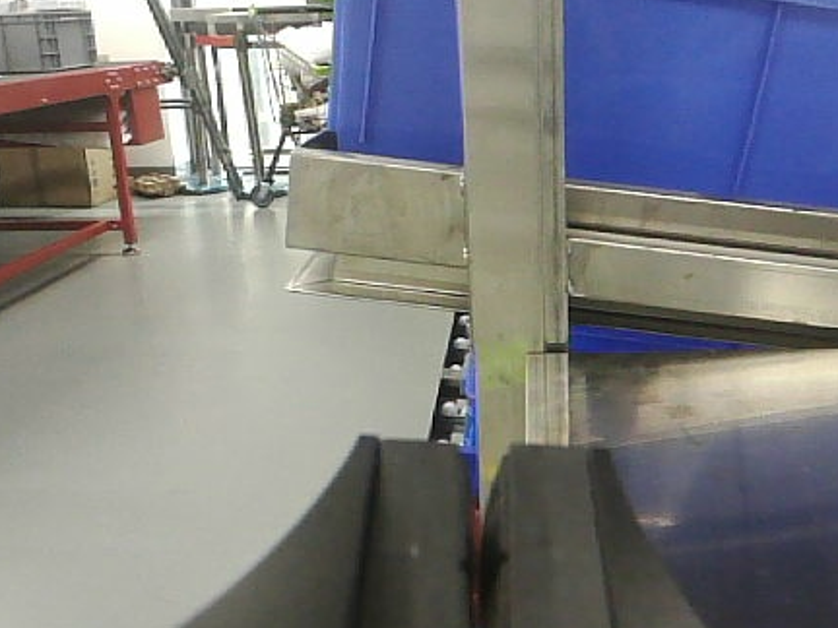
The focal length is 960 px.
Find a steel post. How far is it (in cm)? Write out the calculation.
Location: (511, 128)
Edges: (463, 188), (564, 186)
Span in pixels = sqrt((564 - 463)^2 + (188 - 186)^2) = 101 px
Actual span: about 6.3 cm
Distance from the camera = focal length * actual span / span in pixels = 960 * 6.3 / 101 = 59.9 cm
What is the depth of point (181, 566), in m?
2.083
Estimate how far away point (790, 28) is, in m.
0.687
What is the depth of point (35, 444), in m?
2.666
